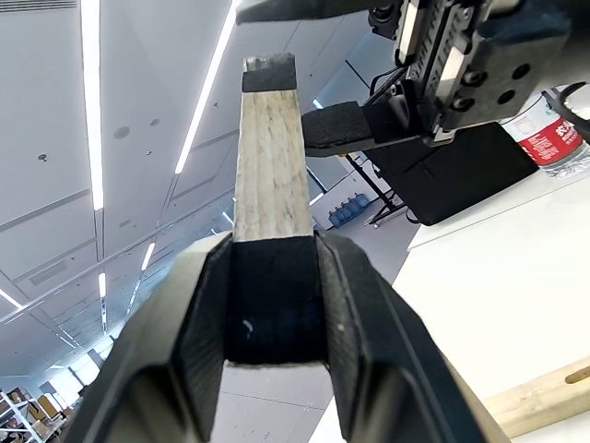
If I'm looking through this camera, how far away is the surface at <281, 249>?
Depth: 0.093 metres.
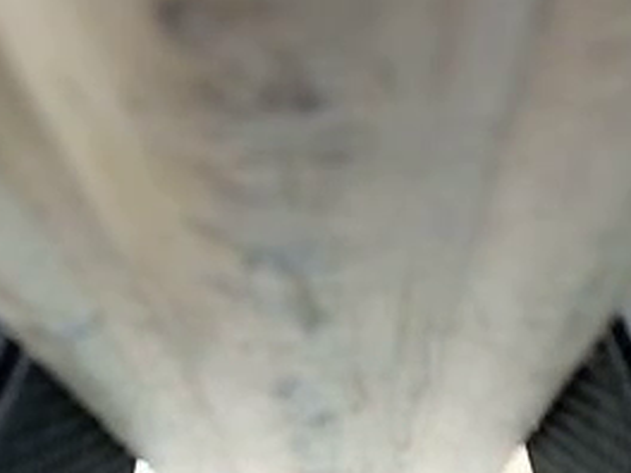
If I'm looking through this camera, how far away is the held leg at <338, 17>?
Depth: 0.037 metres.
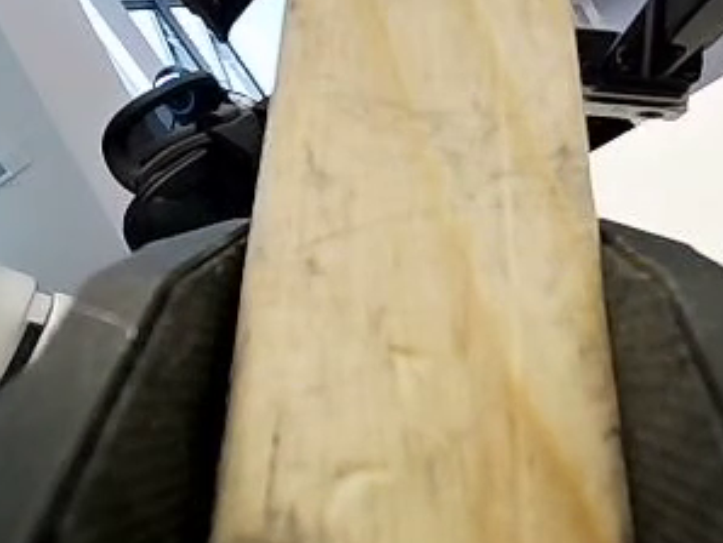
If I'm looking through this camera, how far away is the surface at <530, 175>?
Depth: 0.081 metres.
